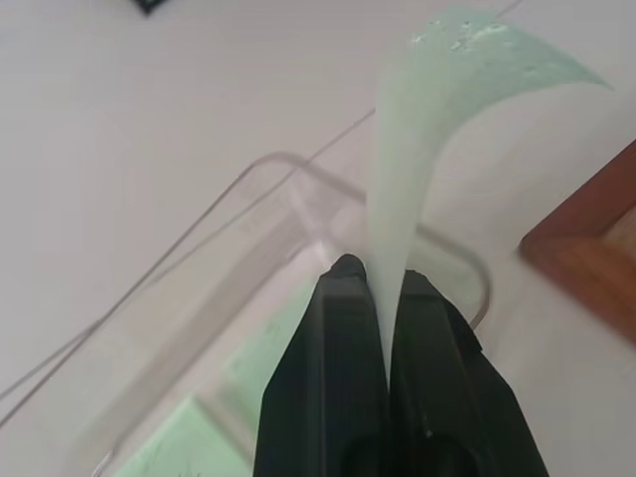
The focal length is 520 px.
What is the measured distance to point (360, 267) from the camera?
0.09 m

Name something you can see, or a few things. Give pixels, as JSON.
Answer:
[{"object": "green note", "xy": [427, 164]}]

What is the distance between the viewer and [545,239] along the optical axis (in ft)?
0.62

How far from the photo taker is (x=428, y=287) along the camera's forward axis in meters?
0.08

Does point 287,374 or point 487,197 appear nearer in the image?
point 287,374

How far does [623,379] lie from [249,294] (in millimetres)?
149

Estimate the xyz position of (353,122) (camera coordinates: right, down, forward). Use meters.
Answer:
(0.019, -0.061, 0.269)

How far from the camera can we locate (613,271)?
0.18 metres

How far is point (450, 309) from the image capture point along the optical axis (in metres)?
0.07

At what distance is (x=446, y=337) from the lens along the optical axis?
0.07 metres

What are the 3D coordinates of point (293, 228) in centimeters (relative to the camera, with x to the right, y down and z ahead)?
(-1.1, -0.5, 24.7)

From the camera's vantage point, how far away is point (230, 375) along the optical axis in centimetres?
20.9

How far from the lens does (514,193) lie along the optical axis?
21.8cm

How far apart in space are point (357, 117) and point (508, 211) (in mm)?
96

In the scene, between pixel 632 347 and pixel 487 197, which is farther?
pixel 487 197

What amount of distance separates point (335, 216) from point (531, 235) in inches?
3.47

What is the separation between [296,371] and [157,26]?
376mm
